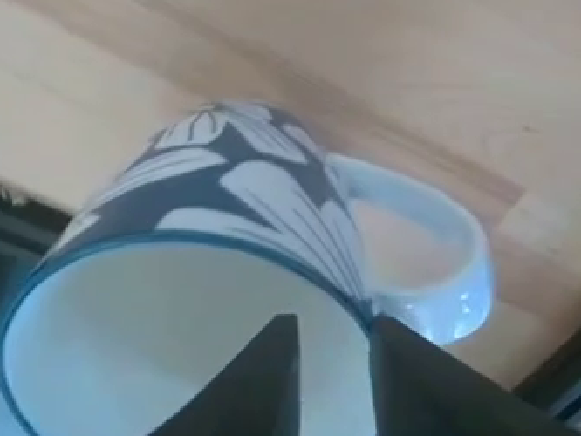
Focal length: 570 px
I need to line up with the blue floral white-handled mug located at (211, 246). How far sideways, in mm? Probably 25mm left.
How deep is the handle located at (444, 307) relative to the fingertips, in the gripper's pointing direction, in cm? Something like 1.7cm.
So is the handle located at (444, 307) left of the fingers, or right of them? right
